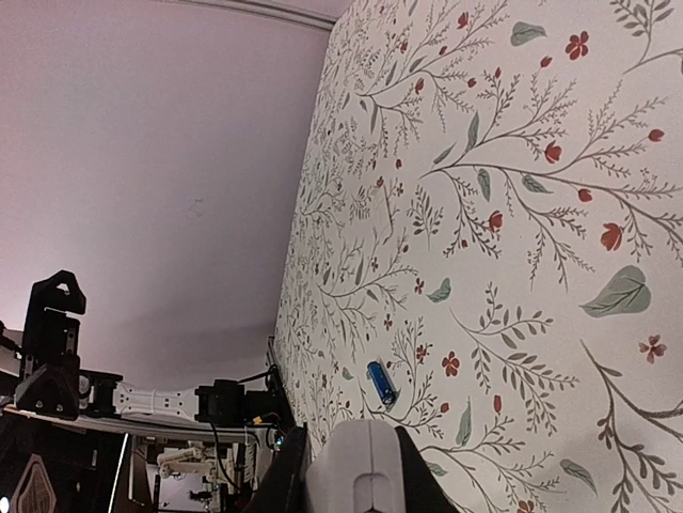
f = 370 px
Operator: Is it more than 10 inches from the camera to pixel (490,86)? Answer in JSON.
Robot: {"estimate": false}
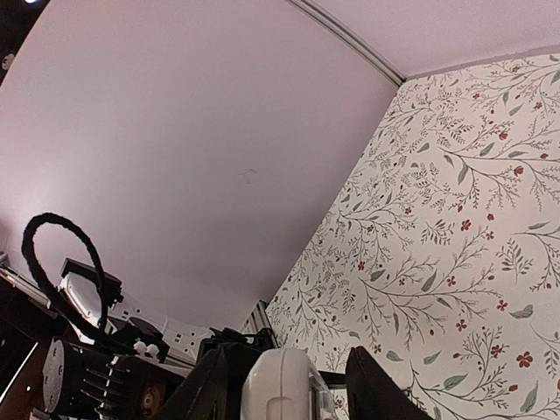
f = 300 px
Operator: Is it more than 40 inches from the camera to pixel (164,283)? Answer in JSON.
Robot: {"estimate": false}
